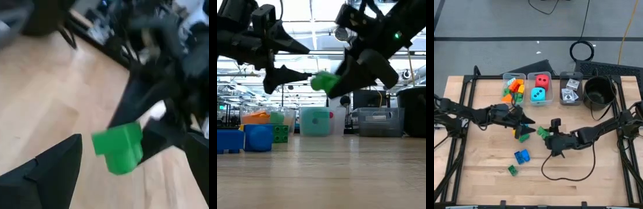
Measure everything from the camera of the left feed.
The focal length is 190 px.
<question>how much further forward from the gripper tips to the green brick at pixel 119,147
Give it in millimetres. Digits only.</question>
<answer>35</answer>
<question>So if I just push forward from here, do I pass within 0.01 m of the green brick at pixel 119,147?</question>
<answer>no</answer>
